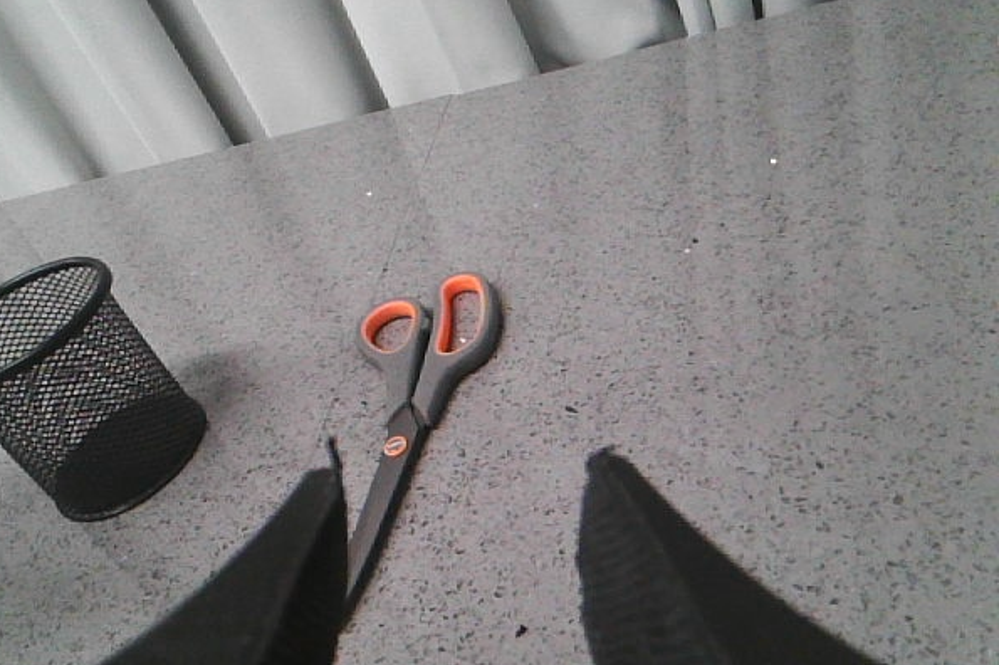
Would the gripper have to move left or right to meet the scissors @ [422, 370]? Answer in a sentence.
Answer: I'm going with left.
Along the gripper's pointing direction, would the scissors @ [422, 370] lie beyond a 59 cm advance?
Answer: No
